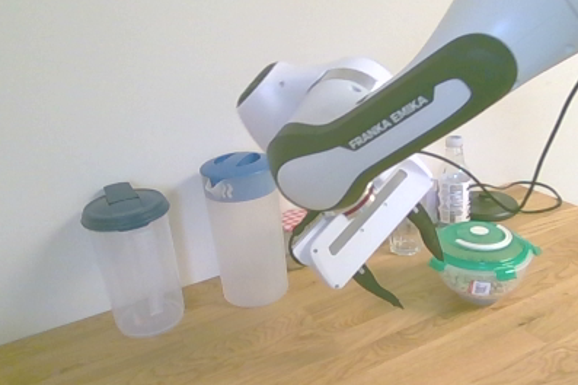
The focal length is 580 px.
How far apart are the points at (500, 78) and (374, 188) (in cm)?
30.5
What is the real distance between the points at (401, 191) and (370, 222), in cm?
5.7
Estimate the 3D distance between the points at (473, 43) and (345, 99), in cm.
16.4
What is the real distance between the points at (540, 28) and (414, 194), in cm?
34.7
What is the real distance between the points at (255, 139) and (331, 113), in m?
0.138
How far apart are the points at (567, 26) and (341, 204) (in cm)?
24.8
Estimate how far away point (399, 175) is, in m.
0.735
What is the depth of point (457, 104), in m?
0.452
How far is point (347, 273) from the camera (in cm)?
72.4
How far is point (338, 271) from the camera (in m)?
0.718
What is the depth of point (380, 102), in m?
0.471
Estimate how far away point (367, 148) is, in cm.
49.9
